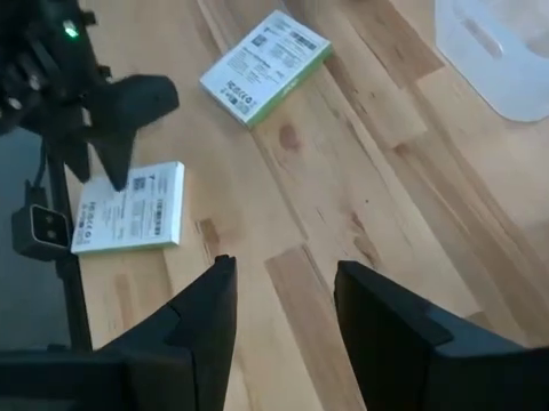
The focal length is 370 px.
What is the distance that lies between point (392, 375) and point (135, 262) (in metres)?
0.325

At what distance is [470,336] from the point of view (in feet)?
0.204

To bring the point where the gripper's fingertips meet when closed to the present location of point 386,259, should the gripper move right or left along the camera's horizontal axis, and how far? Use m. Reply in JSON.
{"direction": "right", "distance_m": 0.082}

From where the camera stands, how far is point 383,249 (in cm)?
29.8

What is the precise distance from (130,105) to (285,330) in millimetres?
208

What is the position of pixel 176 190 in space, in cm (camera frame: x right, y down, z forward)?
(-9.5, -1.5, 35.3)

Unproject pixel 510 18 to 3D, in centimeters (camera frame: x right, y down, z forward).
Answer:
(20.9, -16.6, 33.7)

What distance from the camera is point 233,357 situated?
298mm

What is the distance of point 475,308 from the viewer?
26.8 cm

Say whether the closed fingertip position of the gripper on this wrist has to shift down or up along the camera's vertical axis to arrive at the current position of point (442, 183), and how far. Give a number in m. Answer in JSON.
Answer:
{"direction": "up", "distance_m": 0.037}

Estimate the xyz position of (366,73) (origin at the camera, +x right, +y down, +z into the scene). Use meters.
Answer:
(0.087, -0.126, 0.358)

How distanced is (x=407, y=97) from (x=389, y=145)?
0.050 m

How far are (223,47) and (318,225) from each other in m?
0.245

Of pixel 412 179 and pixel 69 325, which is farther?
pixel 69 325

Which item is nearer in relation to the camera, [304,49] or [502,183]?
[502,183]

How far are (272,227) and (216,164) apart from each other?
0.091m

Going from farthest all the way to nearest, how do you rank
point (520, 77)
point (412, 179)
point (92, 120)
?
point (412, 179)
point (92, 120)
point (520, 77)

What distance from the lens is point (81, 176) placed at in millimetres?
344

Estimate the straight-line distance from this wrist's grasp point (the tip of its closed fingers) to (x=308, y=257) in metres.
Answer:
0.205

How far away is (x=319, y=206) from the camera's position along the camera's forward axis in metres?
0.325

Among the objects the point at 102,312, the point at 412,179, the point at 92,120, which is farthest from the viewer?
the point at 102,312

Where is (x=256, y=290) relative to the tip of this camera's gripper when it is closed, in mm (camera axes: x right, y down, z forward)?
(-20, 53, 204)

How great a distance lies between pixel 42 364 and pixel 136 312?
33.1 centimetres

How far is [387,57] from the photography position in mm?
358

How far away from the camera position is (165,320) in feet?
0.218

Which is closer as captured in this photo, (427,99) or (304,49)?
(427,99)

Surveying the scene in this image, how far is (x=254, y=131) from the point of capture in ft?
1.215
